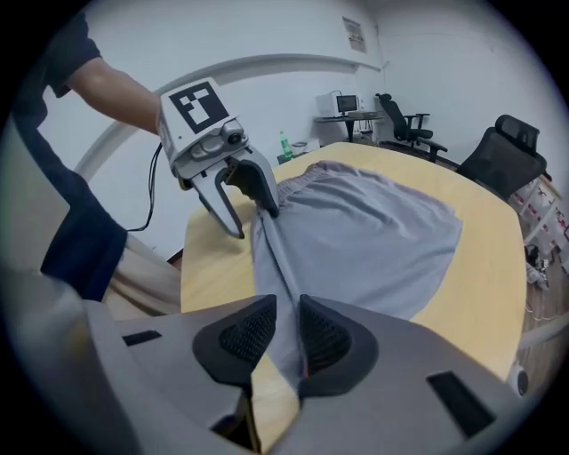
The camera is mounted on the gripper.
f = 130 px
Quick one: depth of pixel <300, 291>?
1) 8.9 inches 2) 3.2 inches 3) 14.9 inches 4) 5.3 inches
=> 4
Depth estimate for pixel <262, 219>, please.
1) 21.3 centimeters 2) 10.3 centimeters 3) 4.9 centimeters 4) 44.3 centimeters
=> 1
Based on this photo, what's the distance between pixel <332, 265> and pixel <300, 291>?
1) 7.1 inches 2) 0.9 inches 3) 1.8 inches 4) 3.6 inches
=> 3
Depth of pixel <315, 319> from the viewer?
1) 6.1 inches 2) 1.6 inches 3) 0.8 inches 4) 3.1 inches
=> 4
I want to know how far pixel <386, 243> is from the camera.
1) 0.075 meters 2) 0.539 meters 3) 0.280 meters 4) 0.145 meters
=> 4
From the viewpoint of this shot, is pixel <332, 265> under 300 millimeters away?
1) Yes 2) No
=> 1
